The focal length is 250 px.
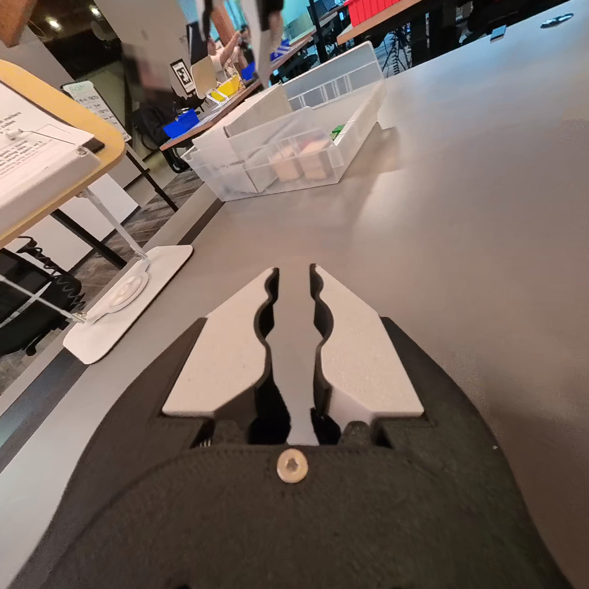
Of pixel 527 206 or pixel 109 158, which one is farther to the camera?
pixel 109 158

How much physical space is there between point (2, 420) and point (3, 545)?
206mm

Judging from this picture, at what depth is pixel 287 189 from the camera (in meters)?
0.401

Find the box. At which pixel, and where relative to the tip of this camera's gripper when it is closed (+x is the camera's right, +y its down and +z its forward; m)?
[255, 111], offset (-0.065, -0.283, 0.252)

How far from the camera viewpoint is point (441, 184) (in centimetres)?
25.7

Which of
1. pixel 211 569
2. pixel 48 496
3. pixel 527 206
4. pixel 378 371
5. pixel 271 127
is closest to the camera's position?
pixel 211 569

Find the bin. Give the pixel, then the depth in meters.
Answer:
(286, 178), 0.382 meters

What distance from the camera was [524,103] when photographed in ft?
0.927

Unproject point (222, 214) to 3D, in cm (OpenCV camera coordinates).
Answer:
(-13.7, -15.2, 46.9)

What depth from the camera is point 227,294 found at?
0.981ft

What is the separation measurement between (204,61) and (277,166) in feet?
8.820

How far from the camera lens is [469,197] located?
230 mm

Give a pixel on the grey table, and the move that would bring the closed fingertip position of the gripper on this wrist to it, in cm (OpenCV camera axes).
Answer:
[446, 255], offset (12.4, -1.7, 5.0)

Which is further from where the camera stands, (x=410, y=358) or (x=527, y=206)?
(x=527, y=206)

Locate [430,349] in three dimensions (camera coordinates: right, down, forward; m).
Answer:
(0.089, 0.036, 0.161)

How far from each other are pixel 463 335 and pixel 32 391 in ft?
1.733

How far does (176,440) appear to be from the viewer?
57mm

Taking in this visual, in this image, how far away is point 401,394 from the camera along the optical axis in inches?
2.63

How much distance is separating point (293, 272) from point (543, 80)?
378 mm

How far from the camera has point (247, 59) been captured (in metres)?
2.962

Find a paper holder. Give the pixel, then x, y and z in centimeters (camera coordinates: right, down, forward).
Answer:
(38, 153), at (-31.7, -17.5, 30.6)
